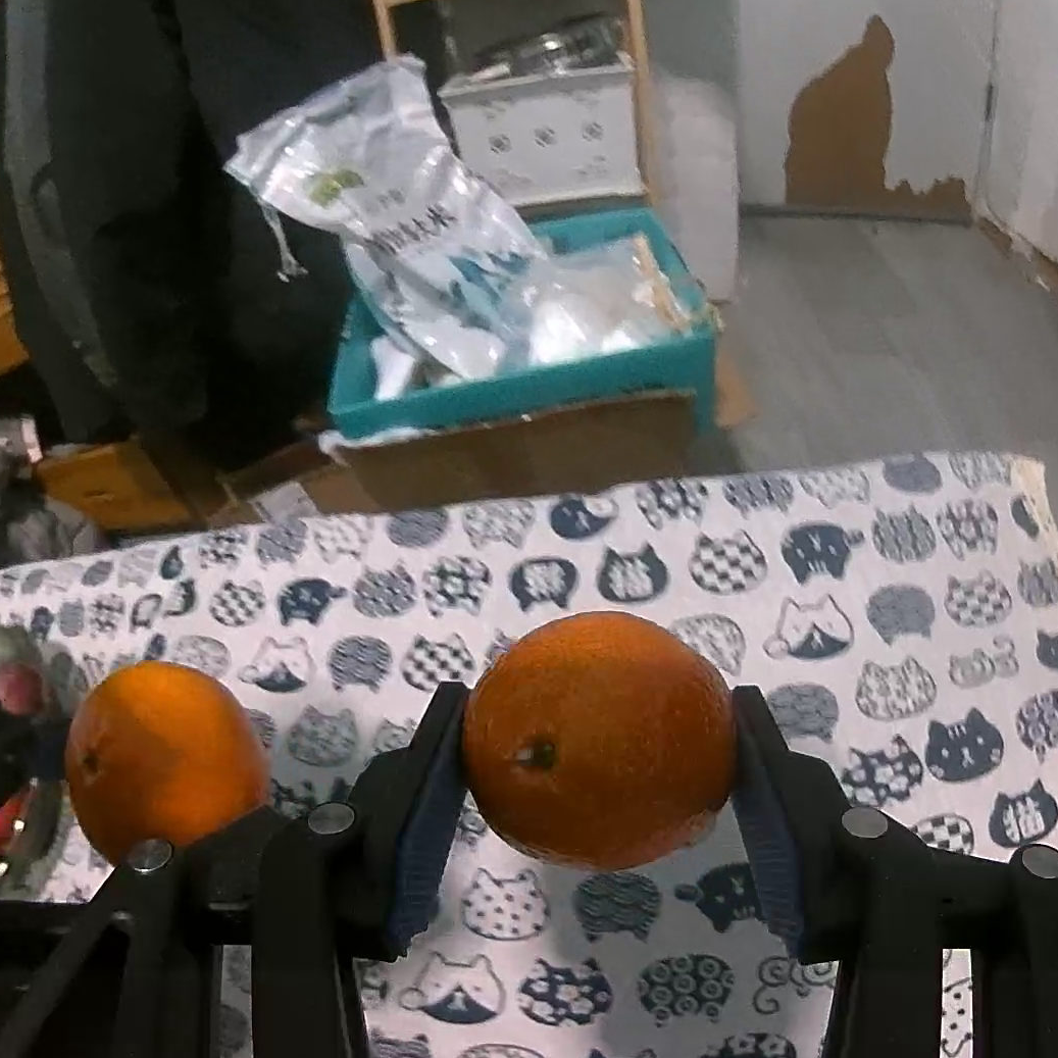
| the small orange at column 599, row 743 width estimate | 4.5 centimeters |
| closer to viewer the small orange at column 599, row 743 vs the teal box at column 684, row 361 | the small orange |
